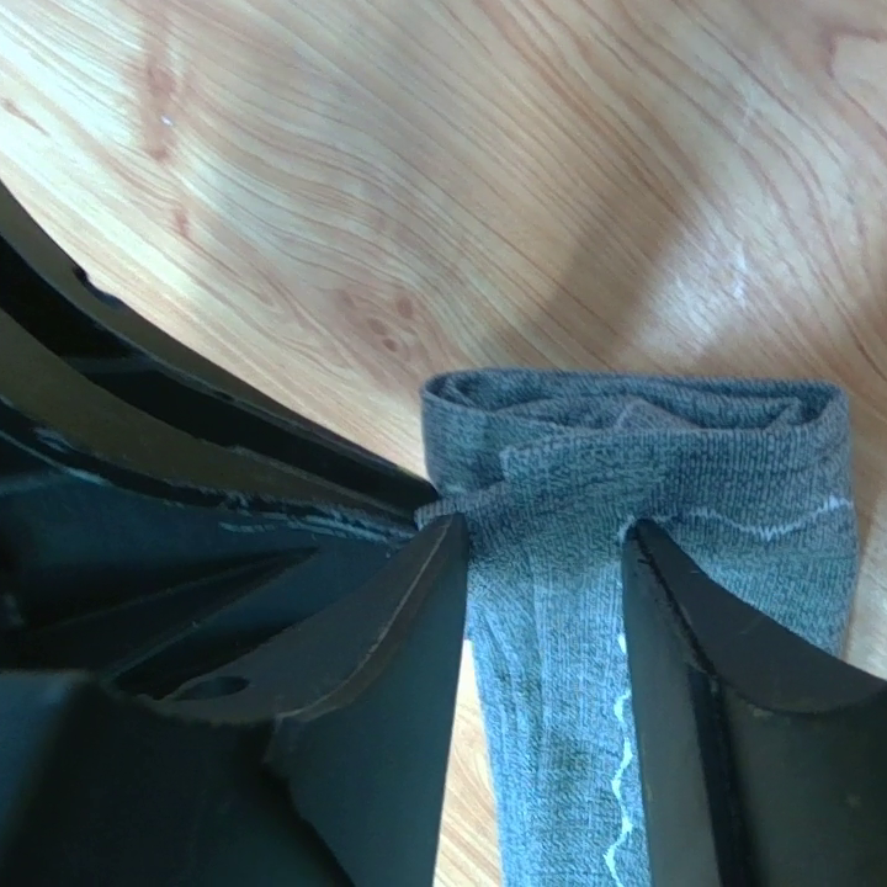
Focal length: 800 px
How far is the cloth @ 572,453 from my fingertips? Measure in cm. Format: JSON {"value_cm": 2.1}
